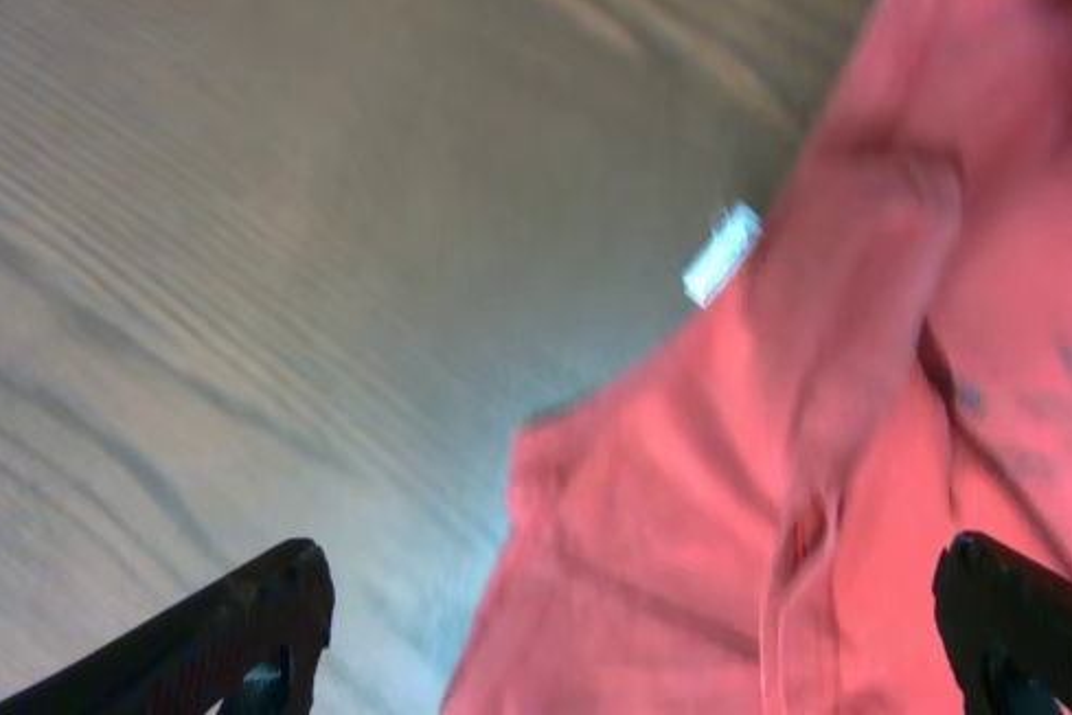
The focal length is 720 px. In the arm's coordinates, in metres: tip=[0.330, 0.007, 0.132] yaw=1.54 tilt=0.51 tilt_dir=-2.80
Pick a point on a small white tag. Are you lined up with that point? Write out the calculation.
Small white tag: at (722, 255)
Spot straight below the gripper: (715, 432)
Offset right in the image ≈ 0.002 m
Offset up in the image ≈ 0.058 m
Image right, in the arm's axes = (cos(yaw), sin(yaw)) = (cos(1.54), sin(1.54)) = (0.031, 1.000)
Image up, in the arm's axes = (-sin(yaw), cos(yaw)) = (-1.000, 0.031)
Move = offset right × image right + offset up × image up = 0.002 × (0.031, 1.000) + 0.058 × (-1.000, 0.031) = (-0.058, 0.004) m
Target = tip + move = (0.330, 0.007) + (-0.058, 0.004) = (0.272, 0.011) m
Distance to move = √((-0.058)² + 0.004²) = 0.058 m
Lined up (within 0.02 m)? 0.058 ≥ 0.02, so no
